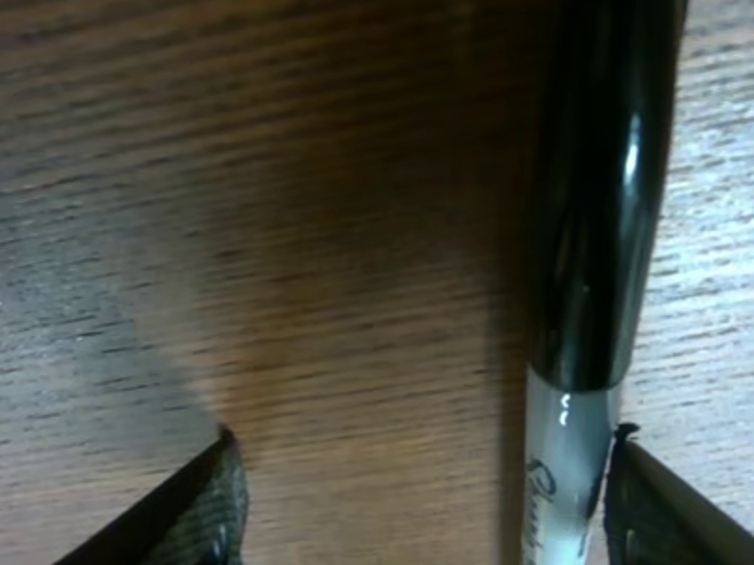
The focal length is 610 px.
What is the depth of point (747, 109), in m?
0.066
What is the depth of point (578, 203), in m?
0.065
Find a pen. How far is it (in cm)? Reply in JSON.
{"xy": [610, 98], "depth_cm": 5.9}
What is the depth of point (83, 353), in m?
0.084
